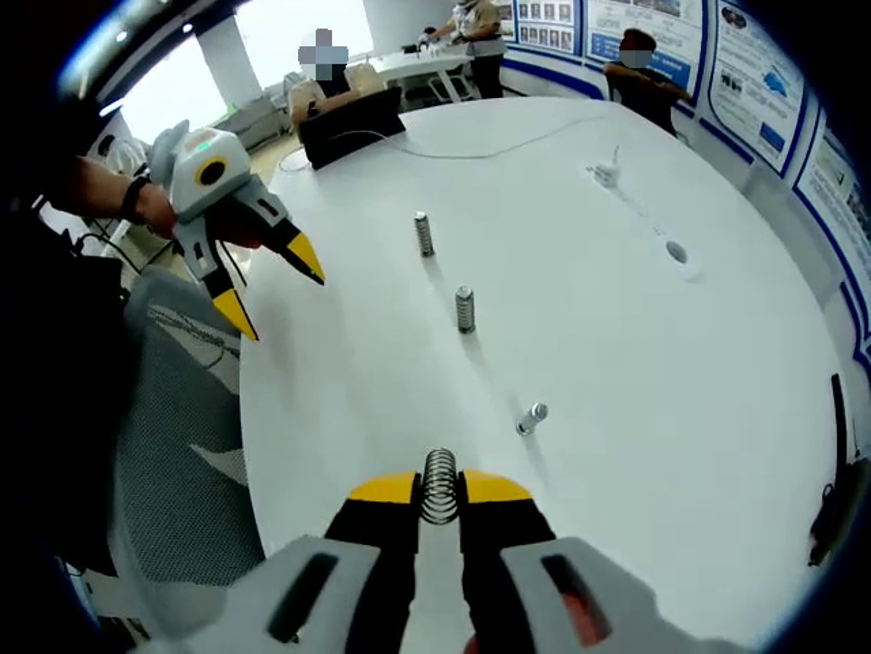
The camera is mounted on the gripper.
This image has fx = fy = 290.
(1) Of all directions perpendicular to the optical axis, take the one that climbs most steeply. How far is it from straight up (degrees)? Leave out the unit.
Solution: 59
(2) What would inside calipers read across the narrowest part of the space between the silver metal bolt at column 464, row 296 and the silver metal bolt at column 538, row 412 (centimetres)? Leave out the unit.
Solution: 9.4
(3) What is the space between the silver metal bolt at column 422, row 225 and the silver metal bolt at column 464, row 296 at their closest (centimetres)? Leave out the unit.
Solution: 9.7
